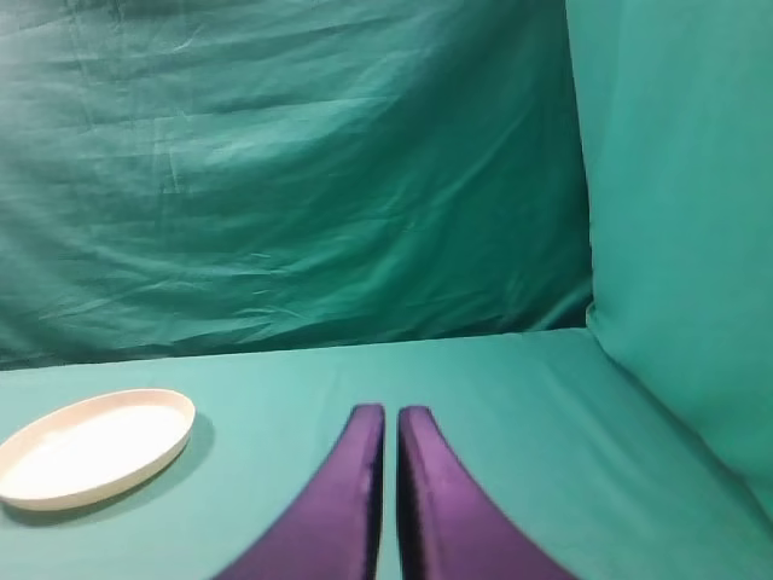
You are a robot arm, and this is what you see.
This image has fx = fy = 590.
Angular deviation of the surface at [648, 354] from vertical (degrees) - 0 deg
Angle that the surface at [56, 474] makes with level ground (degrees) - 1 deg
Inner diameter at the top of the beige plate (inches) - 7.0 inches
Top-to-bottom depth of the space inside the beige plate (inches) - 0.7 inches
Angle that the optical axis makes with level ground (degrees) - 20 deg
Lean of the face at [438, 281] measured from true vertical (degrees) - 3 deg
